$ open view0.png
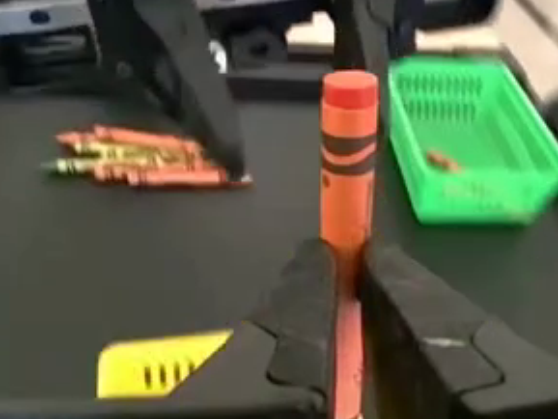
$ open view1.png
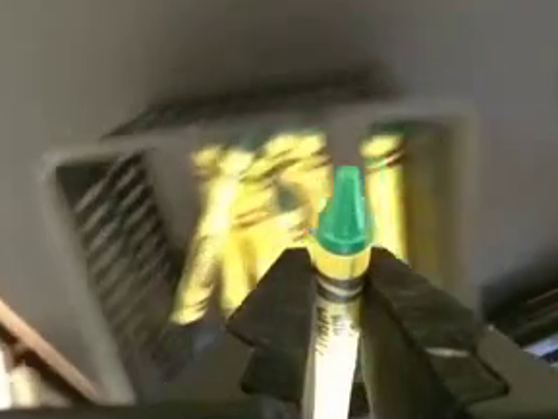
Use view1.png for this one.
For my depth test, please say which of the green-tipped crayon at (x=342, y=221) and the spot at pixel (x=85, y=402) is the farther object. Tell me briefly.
It would be the spot at pixel (x=85, y=402).
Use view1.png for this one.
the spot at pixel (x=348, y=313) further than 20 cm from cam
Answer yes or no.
no
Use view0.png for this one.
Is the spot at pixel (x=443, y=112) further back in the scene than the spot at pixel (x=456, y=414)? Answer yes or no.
yes
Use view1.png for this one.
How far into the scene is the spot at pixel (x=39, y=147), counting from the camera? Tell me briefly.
21.7 cm.
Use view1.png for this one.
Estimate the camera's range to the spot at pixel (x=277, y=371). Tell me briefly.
Maybe 7.1 cm.
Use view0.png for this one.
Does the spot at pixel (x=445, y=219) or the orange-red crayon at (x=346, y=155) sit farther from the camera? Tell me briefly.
The spot at pixel (x=445, y=219) is the more distant one.
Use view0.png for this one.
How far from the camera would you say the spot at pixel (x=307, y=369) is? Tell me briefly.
6.7 cm or so.
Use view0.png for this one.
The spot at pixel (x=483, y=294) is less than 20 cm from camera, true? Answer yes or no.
no
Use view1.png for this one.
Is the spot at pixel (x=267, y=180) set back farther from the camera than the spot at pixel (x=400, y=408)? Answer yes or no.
yes
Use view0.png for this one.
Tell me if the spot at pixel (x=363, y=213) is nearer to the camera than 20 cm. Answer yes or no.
yes
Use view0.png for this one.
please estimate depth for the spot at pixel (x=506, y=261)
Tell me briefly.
Its depth is about 44.4 cm.
